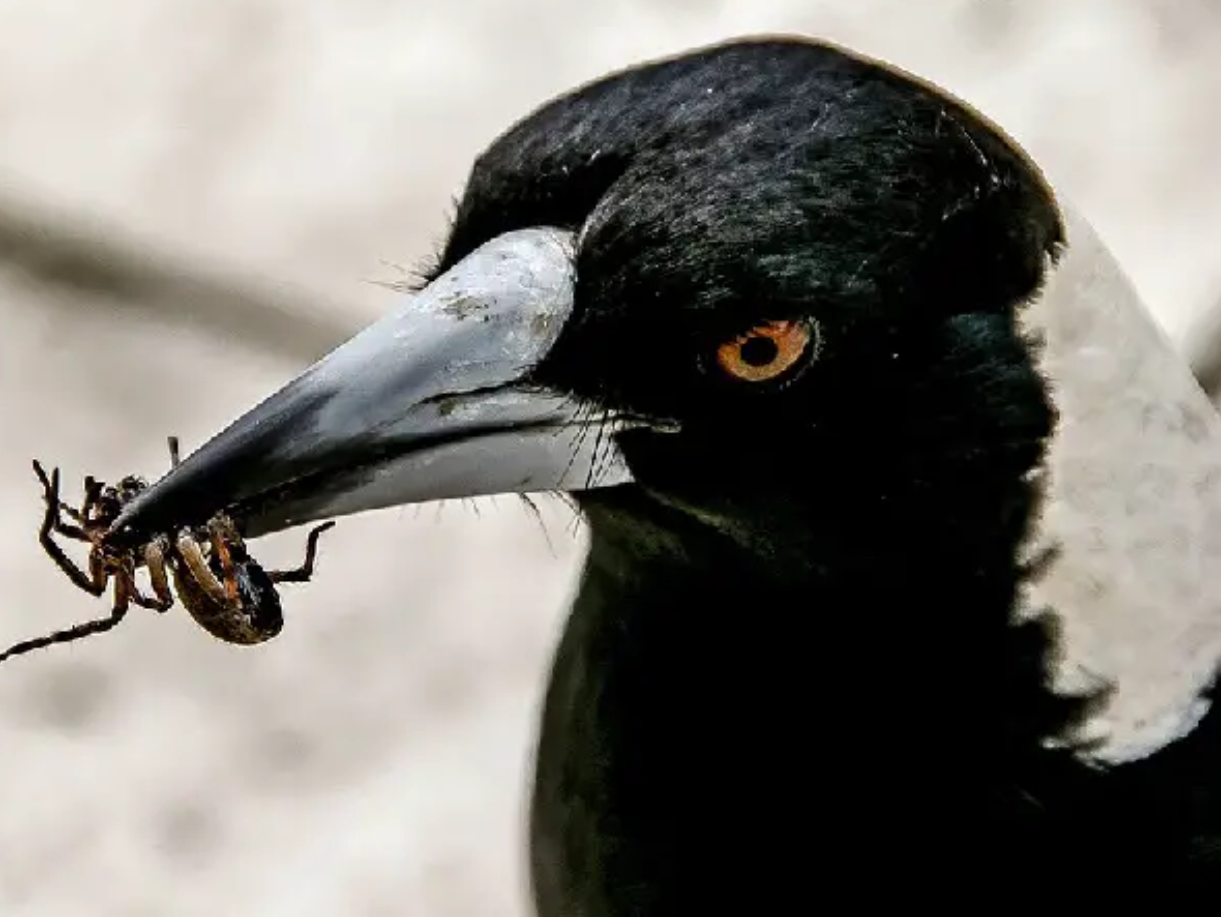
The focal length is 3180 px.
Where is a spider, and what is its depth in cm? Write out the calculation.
Location: (162, 561)
Opposite edges: (42, 541), (307, 578)
Size in the image = sqrt((307 - 42)**2 + (578 - 541)**2) = 268 px
True size ~ 2.7 cm
Depth = focal length * true size / size in the image = 3180 * 2.7 / 268 = 32.0 cm
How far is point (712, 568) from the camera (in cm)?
30.5
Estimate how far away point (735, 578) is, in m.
0.30
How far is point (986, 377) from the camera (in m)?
0.29
